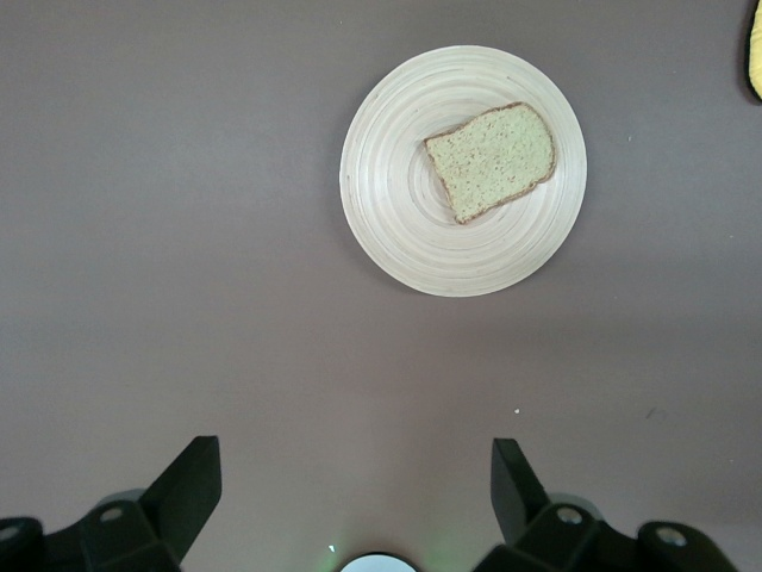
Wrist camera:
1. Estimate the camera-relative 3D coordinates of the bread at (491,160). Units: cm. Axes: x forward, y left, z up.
[57.2, -13.2, 16.2]
